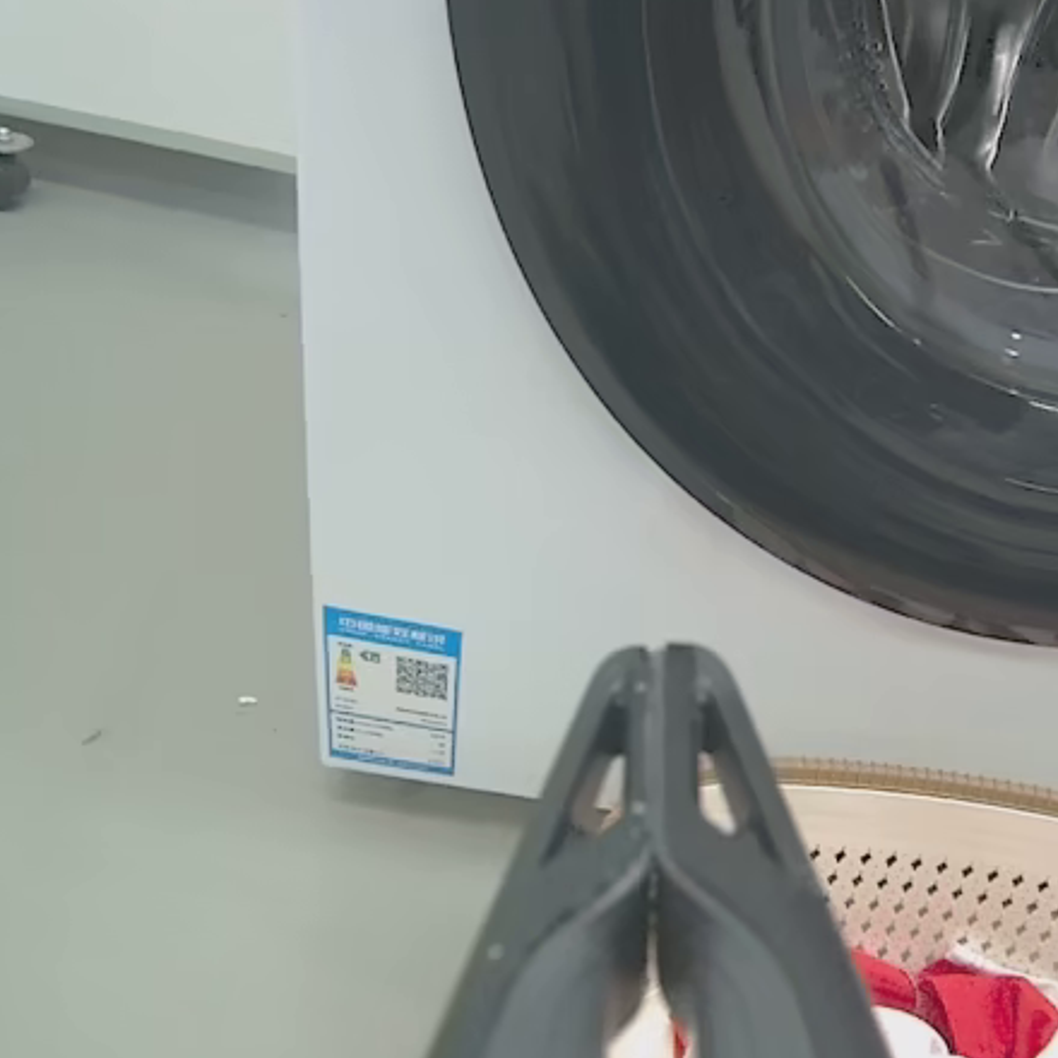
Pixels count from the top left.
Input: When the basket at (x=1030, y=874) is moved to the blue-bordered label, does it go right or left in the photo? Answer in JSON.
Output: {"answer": "left"}
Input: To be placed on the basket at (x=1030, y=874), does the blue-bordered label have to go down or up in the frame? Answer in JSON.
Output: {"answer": "down"}
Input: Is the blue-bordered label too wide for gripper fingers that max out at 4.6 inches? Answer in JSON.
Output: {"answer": false}
